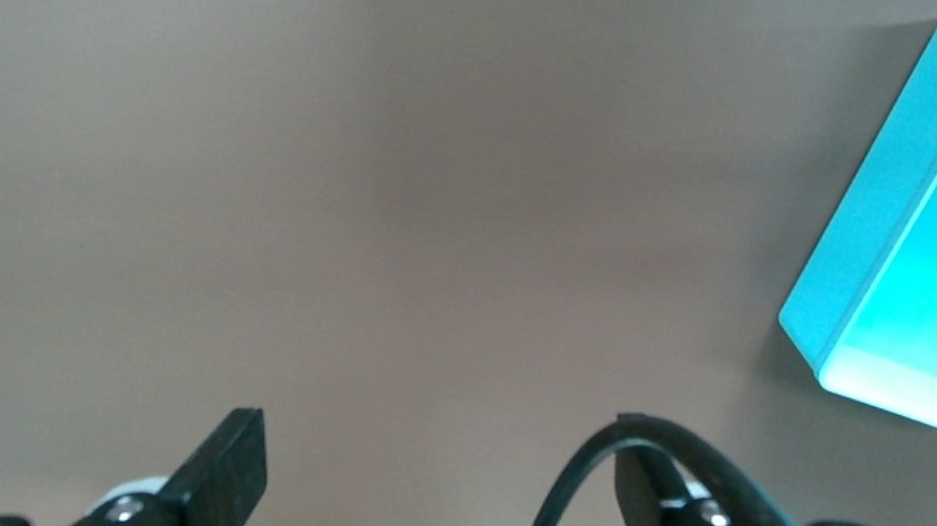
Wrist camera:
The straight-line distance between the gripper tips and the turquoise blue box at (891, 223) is 43.6 cm.
